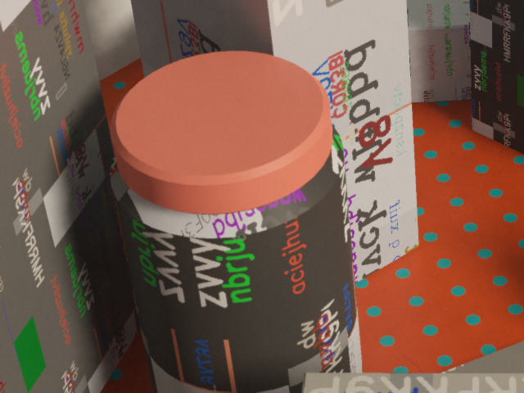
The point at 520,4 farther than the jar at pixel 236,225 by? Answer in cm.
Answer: 13.3
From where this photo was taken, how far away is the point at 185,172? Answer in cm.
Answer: 47.5
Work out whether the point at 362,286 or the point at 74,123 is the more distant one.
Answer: point at 362,286
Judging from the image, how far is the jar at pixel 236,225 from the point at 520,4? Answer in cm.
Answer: 18.9
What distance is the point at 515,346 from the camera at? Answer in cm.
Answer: 57.4
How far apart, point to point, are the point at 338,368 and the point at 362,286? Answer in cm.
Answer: 7.6
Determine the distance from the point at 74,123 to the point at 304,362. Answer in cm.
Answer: 10.8
